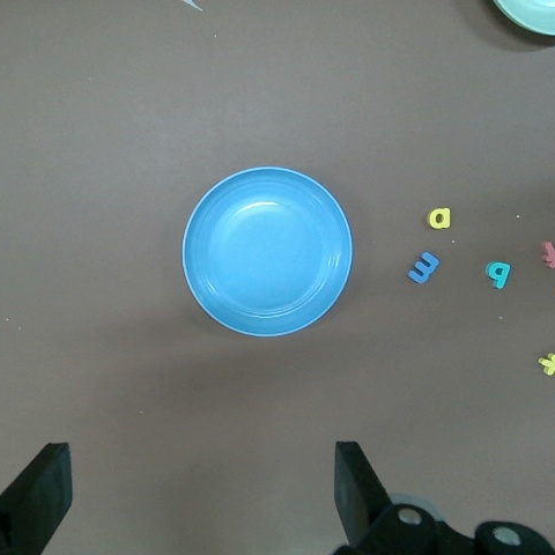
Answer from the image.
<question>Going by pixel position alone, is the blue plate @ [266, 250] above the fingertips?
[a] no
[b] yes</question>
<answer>b</answer>
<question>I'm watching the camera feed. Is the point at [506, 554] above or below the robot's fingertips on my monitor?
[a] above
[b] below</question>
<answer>b</answer>
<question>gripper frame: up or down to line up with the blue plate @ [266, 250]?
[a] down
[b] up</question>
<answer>b</answer>
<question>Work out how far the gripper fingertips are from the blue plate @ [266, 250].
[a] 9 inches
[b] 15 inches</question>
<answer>b</answer>
